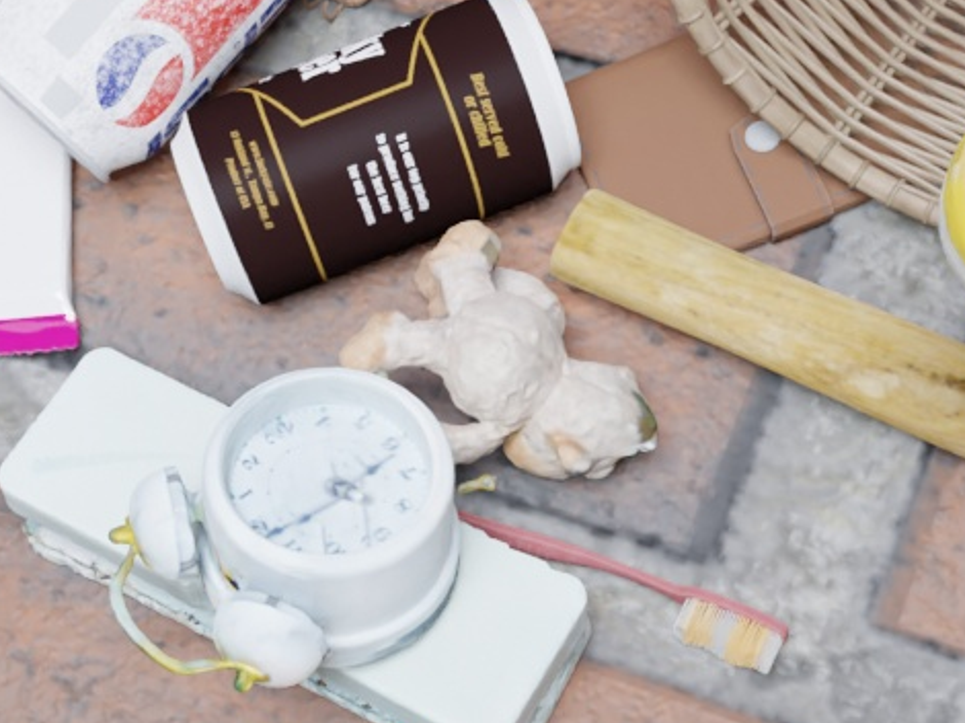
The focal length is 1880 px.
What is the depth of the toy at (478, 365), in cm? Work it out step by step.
Endpoints: (426, 251), (650, 451)
Real size ≈ 10.0 cm
Size in pixels = √((650 − 426)² + (451 − 251)²) = 300 px
Distance from the camera = focal length × real size ÷ size in pixels = 1880 × 10.0 ÷ 300 = 62.7 cm
